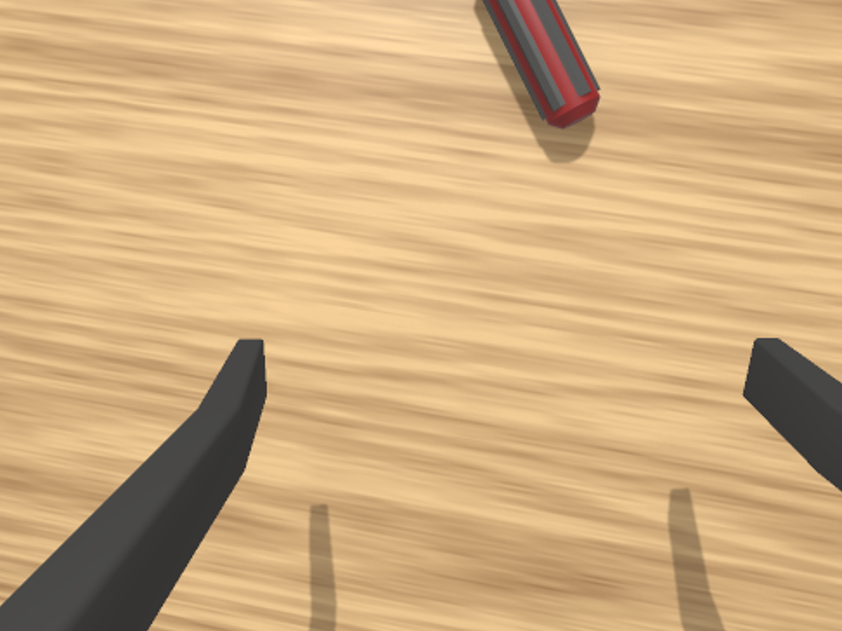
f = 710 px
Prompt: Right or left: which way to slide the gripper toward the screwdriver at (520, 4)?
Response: Right

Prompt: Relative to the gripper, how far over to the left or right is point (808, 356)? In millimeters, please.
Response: 100 millimeters to the right

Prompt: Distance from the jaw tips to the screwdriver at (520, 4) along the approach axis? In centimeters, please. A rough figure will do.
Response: Roughly 8 centimeters

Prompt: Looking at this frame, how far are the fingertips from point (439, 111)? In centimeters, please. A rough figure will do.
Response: Roughly 10 centimeters

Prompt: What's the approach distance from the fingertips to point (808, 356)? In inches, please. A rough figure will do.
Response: Roughly 2 inches

